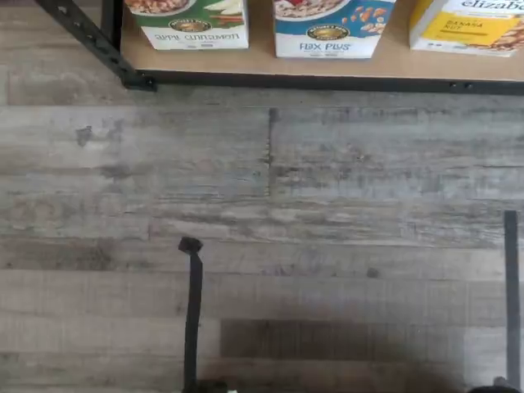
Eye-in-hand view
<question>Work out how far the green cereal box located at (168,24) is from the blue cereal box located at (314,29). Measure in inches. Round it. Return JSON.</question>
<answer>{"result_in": 7}</answer>
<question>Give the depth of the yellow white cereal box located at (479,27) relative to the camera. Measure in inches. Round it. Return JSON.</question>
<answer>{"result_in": 22}</answer>
